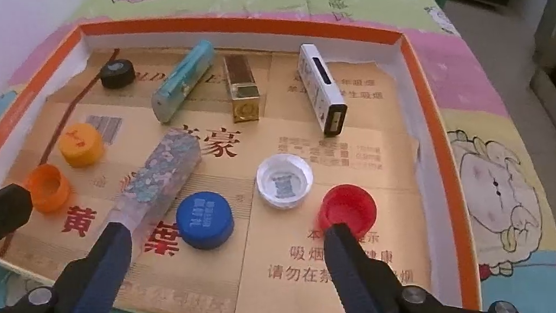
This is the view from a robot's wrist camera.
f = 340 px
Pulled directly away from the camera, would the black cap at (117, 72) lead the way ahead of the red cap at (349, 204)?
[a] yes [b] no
[a] yes
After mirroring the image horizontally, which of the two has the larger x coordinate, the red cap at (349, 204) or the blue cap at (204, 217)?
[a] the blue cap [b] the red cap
[a] the blue cap
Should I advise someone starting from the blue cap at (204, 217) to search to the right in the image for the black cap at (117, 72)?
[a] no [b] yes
[a] no
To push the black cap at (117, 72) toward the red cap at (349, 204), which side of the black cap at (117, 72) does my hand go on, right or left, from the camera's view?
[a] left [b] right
[a] left
